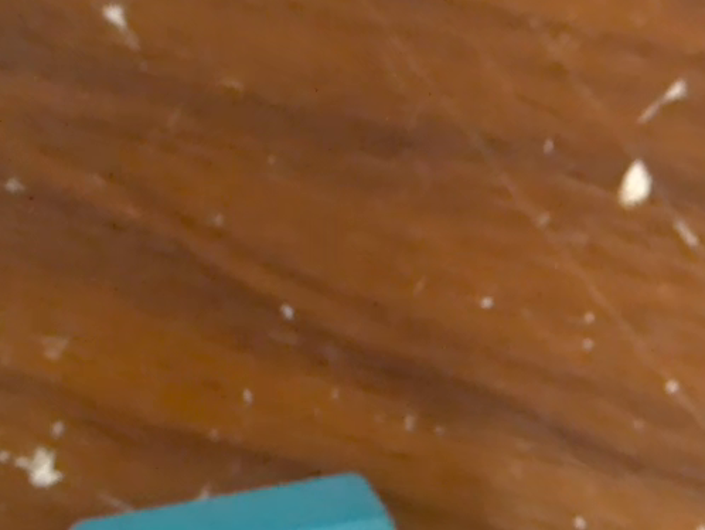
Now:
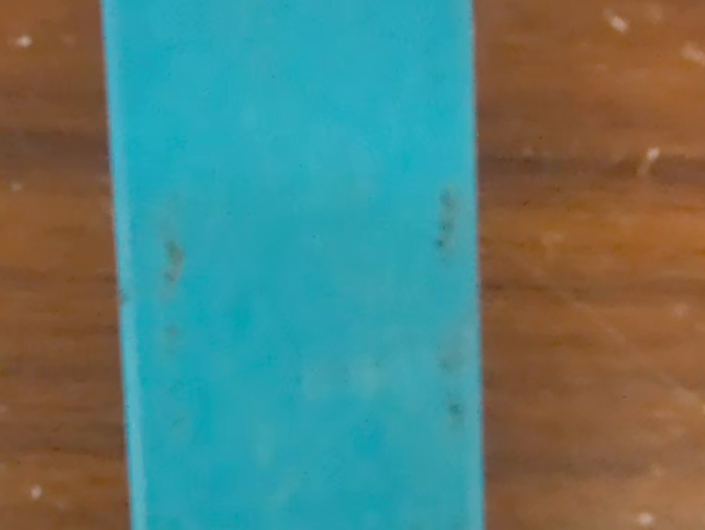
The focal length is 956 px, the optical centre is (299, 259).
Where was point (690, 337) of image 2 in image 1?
out of view
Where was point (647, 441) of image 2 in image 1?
out of view
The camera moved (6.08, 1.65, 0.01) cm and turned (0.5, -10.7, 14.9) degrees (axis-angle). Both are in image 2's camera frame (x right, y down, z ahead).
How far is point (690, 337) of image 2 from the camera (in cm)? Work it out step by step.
In image 1: out of view, so can't triangulate
Estimated depth ≈ 8.9 cm
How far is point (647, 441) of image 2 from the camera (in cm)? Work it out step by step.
In image 1: out of view, so can't triangulate
Estimated depth ≈ 9.0 cm
